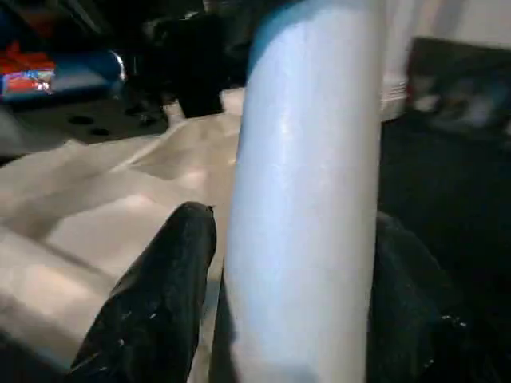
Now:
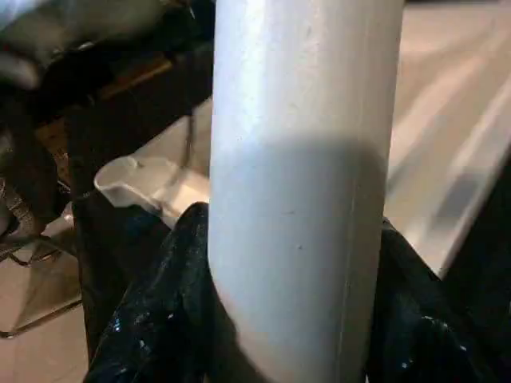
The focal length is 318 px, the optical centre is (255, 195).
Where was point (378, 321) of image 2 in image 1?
on the gripper
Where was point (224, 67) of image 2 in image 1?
moved
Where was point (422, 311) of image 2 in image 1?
on the gripper
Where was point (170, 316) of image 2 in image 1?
on the gripper
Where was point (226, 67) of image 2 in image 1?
moved
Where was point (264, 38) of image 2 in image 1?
moved
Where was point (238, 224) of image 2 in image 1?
moved
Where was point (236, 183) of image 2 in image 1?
moved
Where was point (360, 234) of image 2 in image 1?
on the gripper
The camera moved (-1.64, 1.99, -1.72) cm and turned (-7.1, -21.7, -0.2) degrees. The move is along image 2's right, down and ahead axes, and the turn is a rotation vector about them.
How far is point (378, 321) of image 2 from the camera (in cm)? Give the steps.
Match in image 1: it moves with the camera, so can't triangulate
Depth by eye ≈ 7.3 cm
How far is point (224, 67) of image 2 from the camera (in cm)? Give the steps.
Match in image 1: it moved, so can't triangulate
Depth by eye ≈ 6.8 cm
